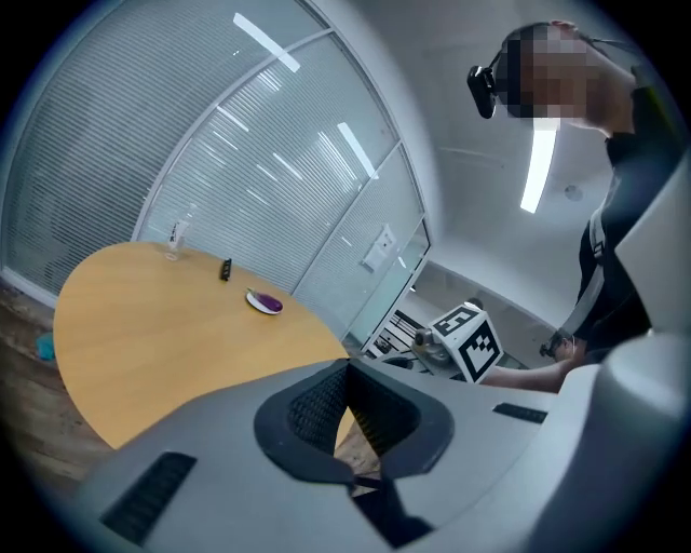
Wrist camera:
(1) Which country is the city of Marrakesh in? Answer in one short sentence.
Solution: Marrakesh is in Morocco.
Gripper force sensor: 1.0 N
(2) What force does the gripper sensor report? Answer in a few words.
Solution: 1.0 N
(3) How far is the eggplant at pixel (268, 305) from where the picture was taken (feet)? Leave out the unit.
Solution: 2.2
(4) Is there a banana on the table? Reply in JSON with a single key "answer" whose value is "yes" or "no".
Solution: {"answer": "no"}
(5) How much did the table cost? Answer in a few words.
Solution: Can't tell from the photo.
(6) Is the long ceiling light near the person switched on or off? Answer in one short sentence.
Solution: The ceiling light is switched on.
